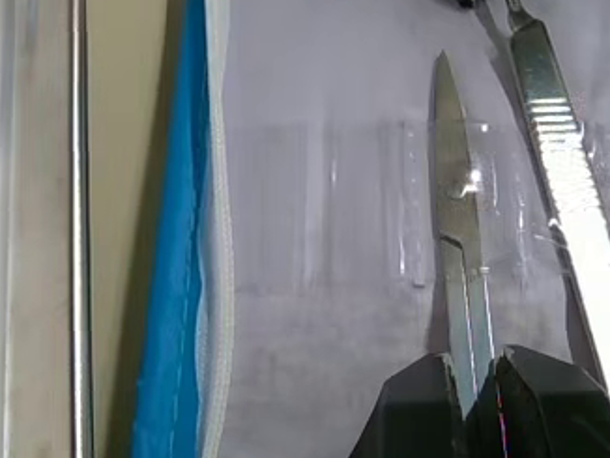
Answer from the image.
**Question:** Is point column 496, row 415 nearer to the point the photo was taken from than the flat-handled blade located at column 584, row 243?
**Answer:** yes

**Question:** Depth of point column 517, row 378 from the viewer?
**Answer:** approx. 8.2 centimetres

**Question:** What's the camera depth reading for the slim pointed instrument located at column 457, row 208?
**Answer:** approx. 12.7 centimetres

